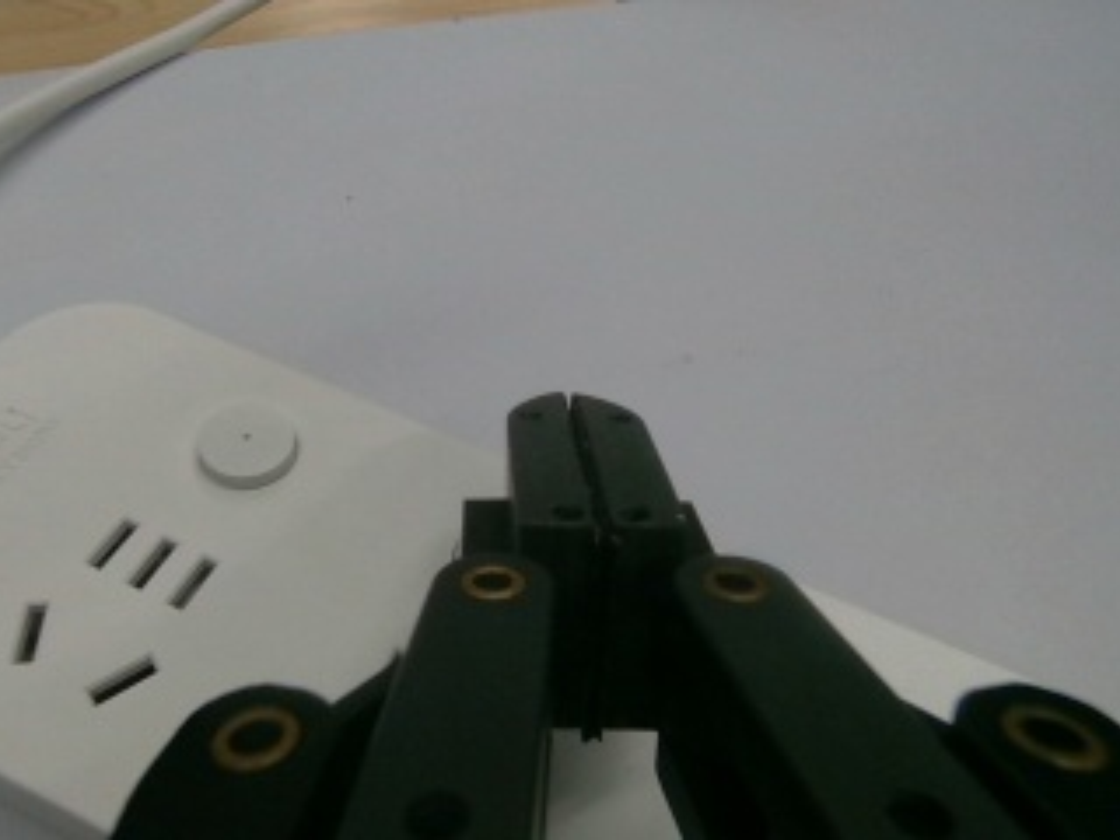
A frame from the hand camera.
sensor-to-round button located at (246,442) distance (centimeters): 11.2
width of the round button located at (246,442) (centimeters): 1.4
